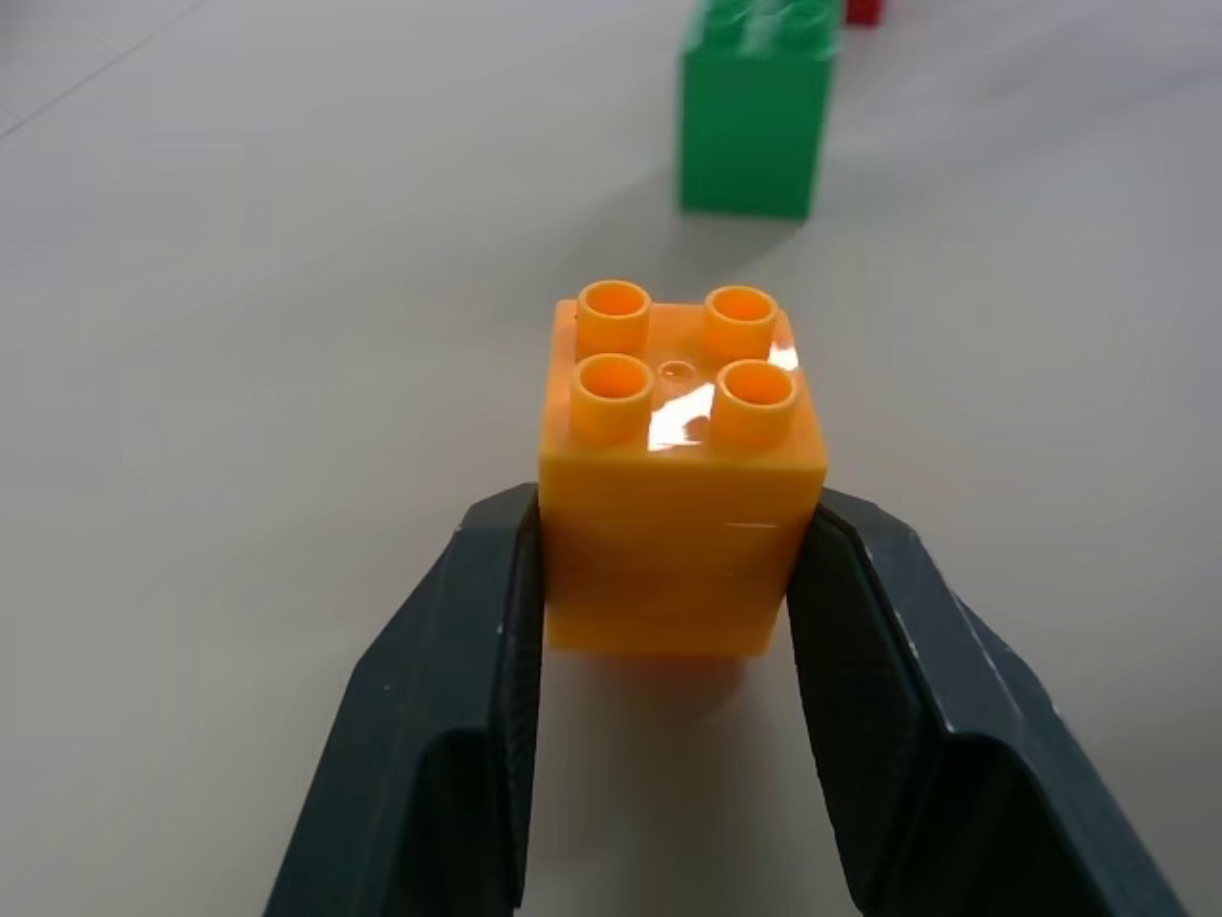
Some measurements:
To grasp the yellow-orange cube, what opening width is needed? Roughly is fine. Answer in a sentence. The yellow-orange cube has a width of 0.03 metres.
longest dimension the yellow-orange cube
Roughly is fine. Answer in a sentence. The length of the yellow-orange cube is about 0.05 metres.
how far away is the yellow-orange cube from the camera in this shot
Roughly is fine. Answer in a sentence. From the viewpoint of this photo, the yellow-orange cube is 0.08 metres away.
